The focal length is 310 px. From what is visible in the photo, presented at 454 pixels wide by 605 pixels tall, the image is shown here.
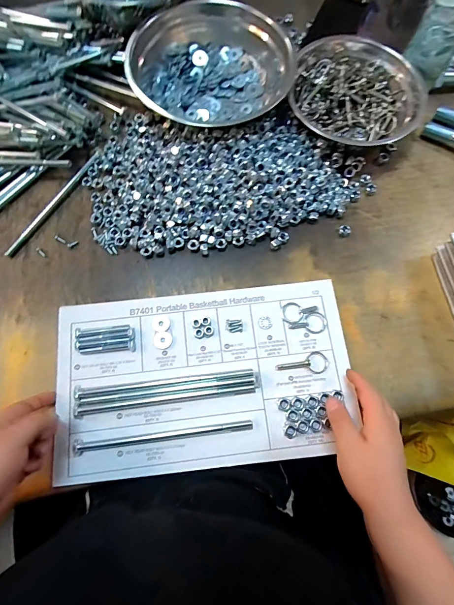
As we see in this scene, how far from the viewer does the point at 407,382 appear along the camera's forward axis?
41.2 cm

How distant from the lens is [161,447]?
38.4 centimetres

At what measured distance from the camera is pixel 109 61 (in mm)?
526

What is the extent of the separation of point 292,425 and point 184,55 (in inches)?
24.14

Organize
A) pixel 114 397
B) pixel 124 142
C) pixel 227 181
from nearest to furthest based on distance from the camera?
pixel 114 397, pixel 227 181, pixel 124 142

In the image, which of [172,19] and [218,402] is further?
[172,19]

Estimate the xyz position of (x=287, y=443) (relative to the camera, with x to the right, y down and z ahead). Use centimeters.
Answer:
(7.5, 17.5, 38.4)

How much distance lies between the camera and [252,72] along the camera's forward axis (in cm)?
53.8

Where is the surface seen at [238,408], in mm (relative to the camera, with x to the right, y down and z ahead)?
(14, 136, 397)

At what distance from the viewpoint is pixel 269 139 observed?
0.473m

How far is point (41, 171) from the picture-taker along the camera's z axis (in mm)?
496

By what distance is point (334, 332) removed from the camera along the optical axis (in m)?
0.423

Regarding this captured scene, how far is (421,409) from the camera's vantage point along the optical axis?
407 mm

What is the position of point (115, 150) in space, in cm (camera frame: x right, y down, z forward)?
(-17.9, -24.5, 49.8)

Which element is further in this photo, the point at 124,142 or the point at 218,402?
the point at 124,142

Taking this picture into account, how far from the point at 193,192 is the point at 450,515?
1.182 metres

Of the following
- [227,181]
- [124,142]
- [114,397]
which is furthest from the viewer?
[124,142]

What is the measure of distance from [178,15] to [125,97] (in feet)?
0.507

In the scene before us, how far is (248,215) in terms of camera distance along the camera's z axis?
453 millimetres

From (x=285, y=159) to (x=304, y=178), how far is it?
0.041 metres

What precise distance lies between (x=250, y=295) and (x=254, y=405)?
0.148 meters

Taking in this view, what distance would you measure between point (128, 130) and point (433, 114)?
0.524 m
